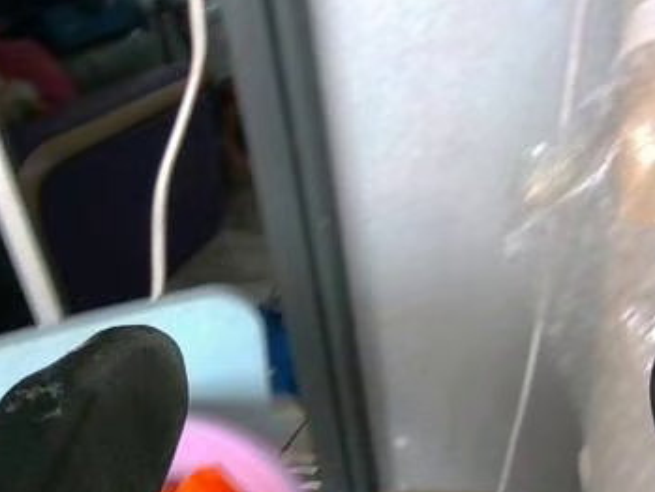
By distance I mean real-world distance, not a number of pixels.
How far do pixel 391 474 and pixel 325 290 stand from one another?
304 mm

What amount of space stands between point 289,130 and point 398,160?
0.431 ft

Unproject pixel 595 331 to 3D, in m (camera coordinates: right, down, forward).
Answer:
(0.105, 0.033, 0.290)

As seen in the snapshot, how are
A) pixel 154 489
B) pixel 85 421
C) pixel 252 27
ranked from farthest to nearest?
pixel 252 27
pixel 154 489
pixel 85 421

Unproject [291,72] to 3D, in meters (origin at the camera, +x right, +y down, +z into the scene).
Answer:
(-0.039, -0.194, 0.888)

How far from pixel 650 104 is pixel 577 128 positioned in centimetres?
2.6

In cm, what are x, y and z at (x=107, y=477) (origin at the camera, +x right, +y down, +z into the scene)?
(-2.2, 2.3, 7.6)

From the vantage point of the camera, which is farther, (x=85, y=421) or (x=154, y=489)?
(x=154, y=489)

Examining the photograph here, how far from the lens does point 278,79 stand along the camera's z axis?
0.886 meters

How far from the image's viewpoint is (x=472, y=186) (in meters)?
0.884

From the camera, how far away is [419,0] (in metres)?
0.827

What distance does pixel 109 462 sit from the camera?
0.076 metres

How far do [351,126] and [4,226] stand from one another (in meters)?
0.677

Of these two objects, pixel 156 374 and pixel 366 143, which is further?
pixel 366 143

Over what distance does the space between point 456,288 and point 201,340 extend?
0.423 m

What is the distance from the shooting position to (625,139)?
270 millimetres

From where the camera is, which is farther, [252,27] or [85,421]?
[252,27]

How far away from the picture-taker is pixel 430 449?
1.030 m

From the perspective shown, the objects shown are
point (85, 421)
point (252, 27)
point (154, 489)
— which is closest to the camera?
point (85, 421)

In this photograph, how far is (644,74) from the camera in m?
0.273

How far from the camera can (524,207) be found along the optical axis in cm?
29.3

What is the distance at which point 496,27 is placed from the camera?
0.814 meters

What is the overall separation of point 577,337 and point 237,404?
0.373m
